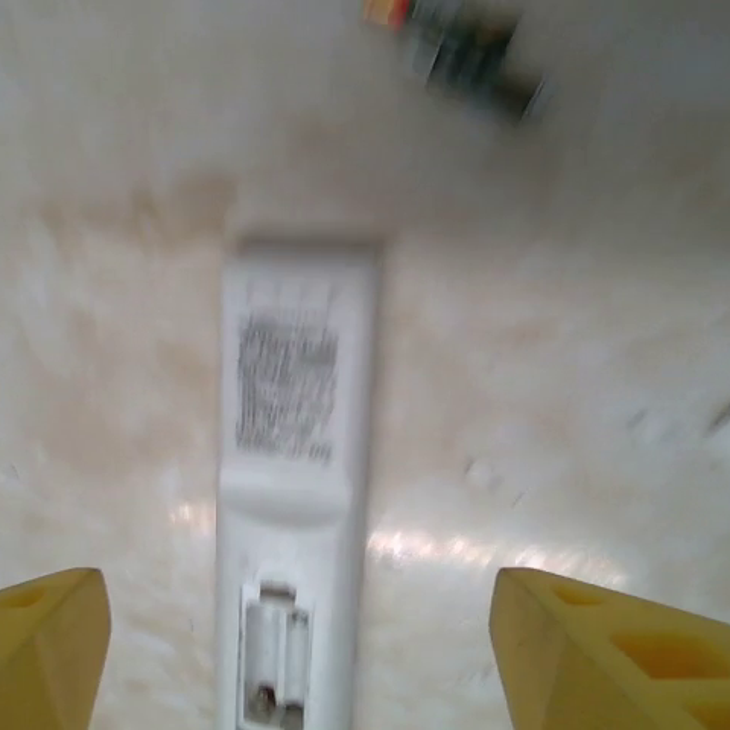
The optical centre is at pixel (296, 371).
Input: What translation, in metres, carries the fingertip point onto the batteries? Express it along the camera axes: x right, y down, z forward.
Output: (0.046, -0.127, 0.070)
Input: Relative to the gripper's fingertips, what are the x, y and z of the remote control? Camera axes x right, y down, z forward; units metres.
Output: (-0.001, -0.008, 0.092)
